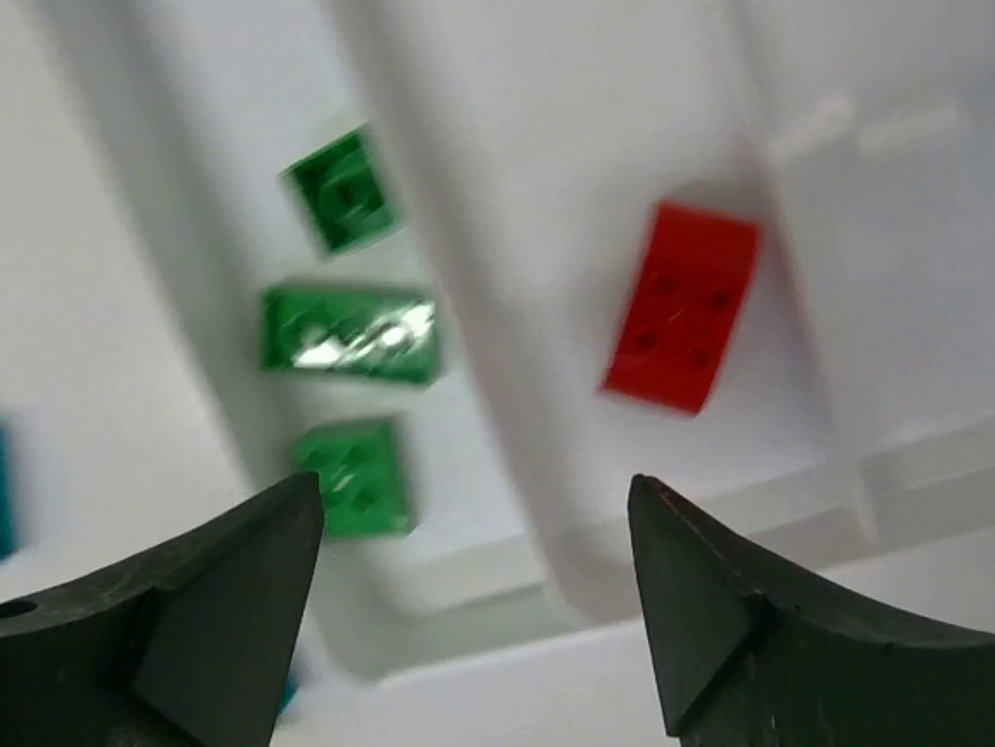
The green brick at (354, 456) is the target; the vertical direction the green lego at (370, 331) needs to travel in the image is down.
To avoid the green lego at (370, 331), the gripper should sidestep right.
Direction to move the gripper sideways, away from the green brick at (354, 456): right.
